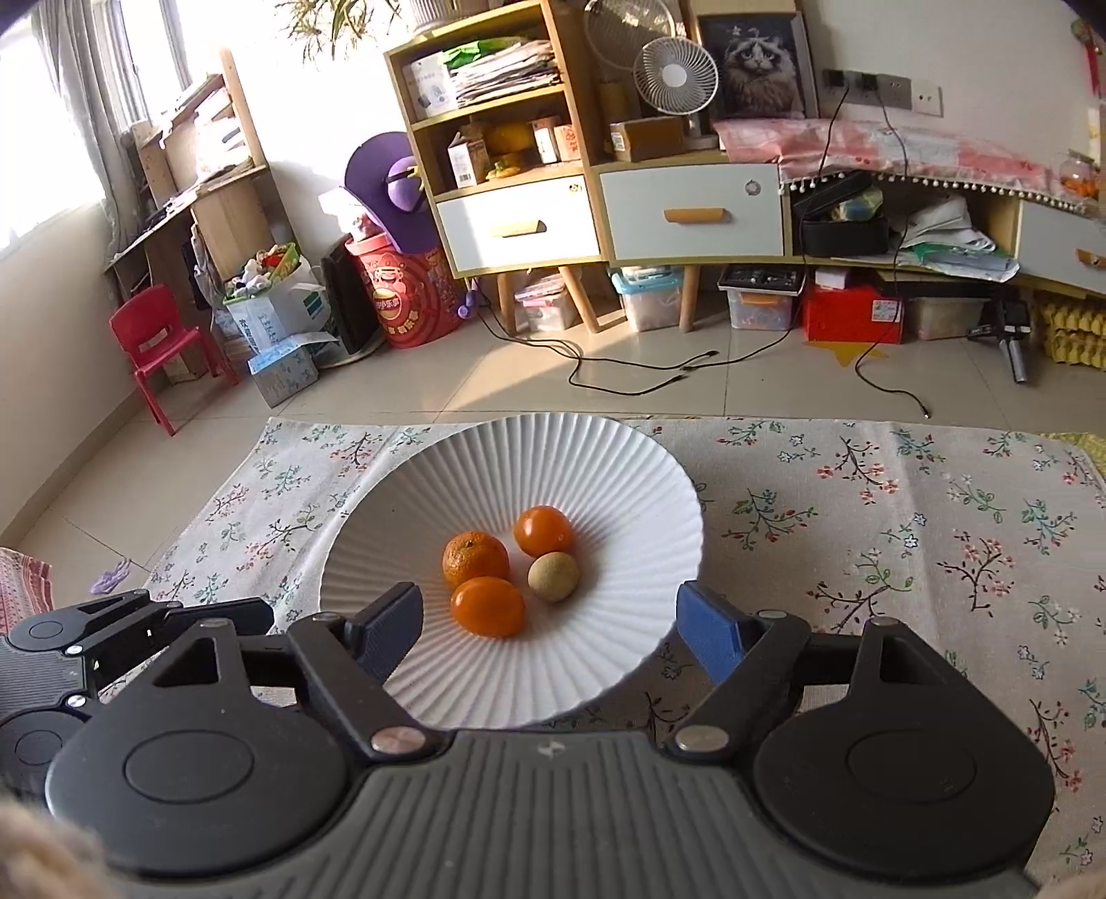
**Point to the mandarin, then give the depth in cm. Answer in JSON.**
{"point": [474, 559], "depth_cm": 26.4}

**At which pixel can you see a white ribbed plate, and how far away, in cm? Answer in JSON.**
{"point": [622, 476], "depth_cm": 29.0}

